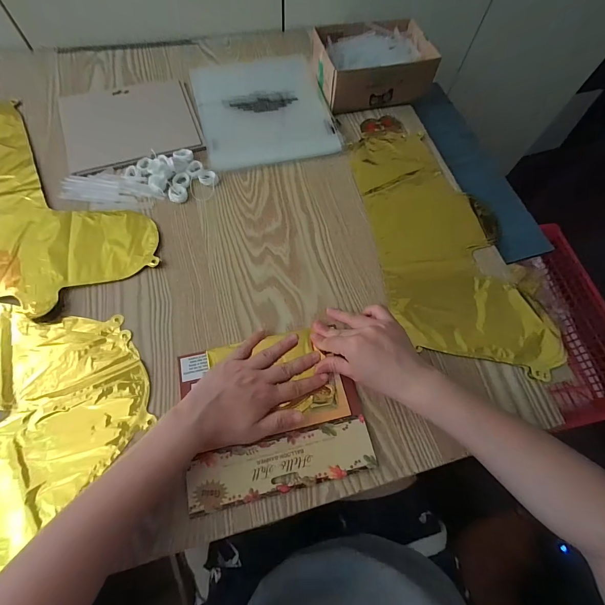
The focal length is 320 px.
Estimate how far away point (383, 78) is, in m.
0.521
